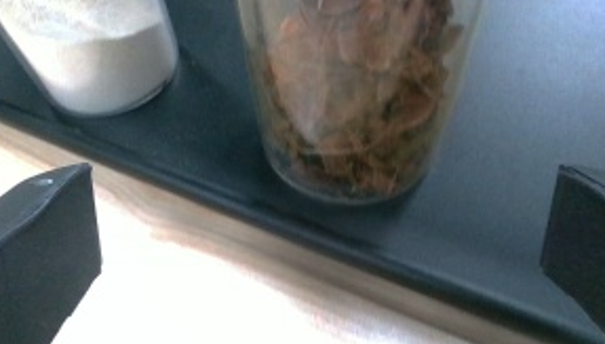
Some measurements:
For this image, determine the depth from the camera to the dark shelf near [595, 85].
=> Approx. 17.9 cm.
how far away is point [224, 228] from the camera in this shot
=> Approx. 16.2 cm.
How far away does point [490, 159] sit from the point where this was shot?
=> Approx. 16.2 cm.
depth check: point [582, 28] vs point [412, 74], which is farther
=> Point [582, 28].
